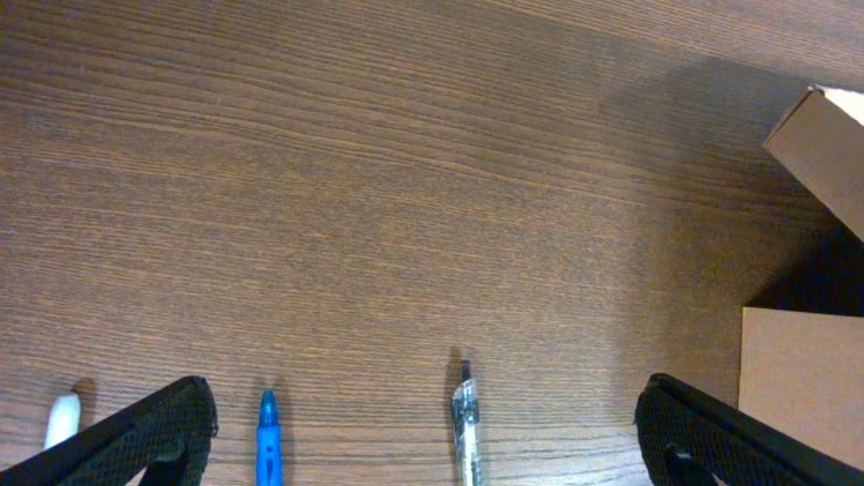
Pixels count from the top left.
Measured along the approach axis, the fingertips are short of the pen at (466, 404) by 10 cm.
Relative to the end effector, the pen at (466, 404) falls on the right.
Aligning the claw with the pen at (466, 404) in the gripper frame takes 2 cm right and 11 cm down.
